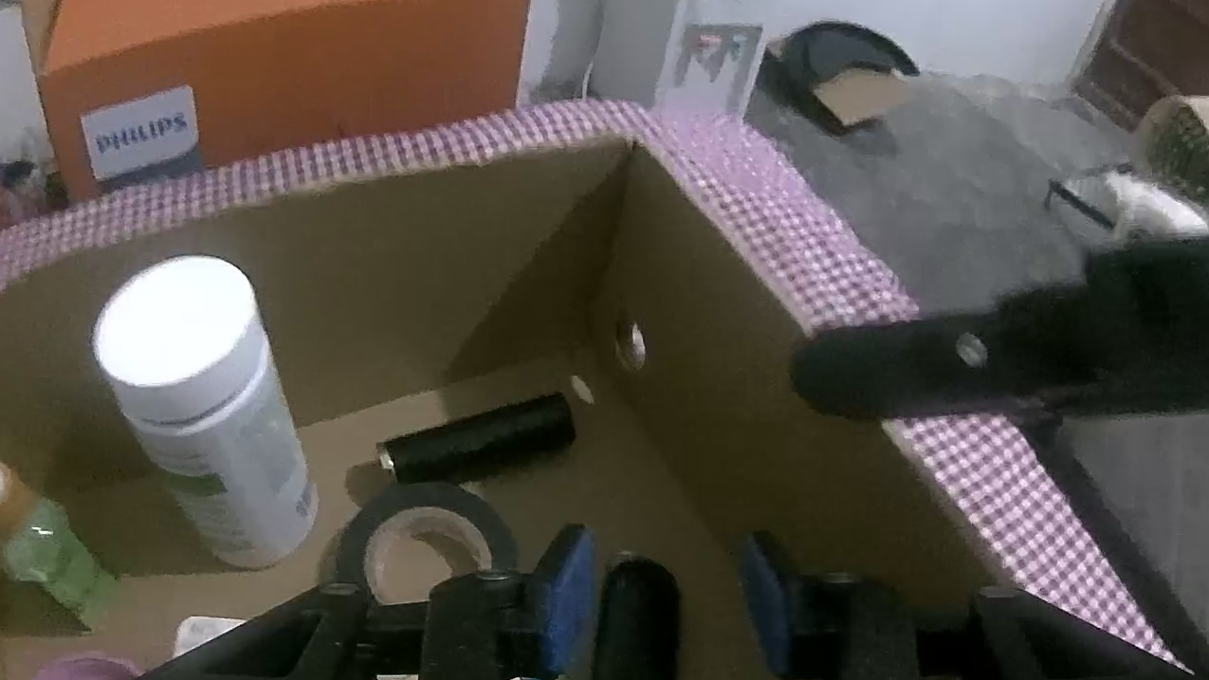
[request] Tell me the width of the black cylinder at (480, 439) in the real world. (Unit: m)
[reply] 0.024 m.
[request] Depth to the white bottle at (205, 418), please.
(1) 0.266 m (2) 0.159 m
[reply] (2) 0.159 m
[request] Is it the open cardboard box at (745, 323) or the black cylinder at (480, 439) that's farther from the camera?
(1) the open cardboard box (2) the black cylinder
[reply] (2) the black cylinder
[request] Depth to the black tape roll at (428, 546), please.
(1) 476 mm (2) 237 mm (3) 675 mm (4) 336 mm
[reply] (2) 237 mm
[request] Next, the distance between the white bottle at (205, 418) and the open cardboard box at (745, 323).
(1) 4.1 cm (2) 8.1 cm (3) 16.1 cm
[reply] (3) 16.1 cm
